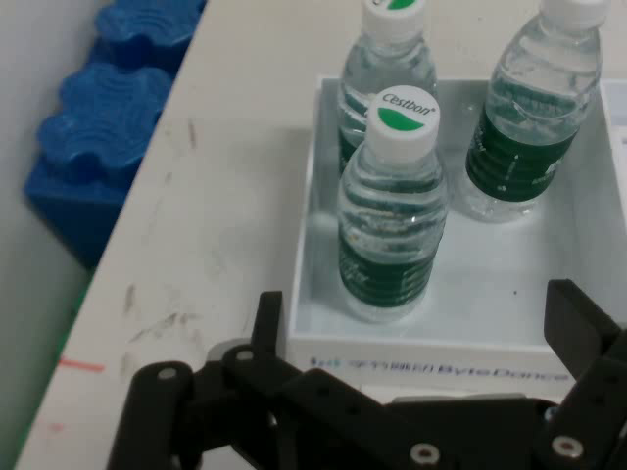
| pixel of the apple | Not in the image |
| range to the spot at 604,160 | 387 millimeters |
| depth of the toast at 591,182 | Toast not visible |
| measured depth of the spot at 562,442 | 98 millimeters |
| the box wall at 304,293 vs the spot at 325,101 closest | The box wall at 304,293 |
